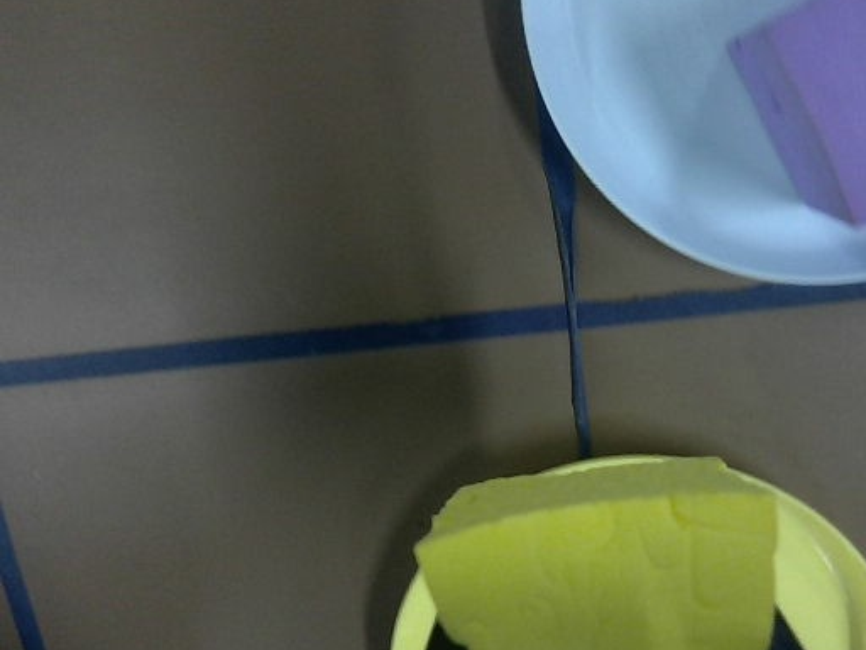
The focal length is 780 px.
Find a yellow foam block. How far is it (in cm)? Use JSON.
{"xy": [606, 594], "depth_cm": 13.5}
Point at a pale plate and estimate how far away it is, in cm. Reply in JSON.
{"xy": [630, 16], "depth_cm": 25.1}
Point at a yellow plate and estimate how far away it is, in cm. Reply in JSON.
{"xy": [833, 600], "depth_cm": 29.0}
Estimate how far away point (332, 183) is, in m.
0.275
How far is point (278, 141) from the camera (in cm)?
27.3
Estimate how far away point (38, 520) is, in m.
0.315
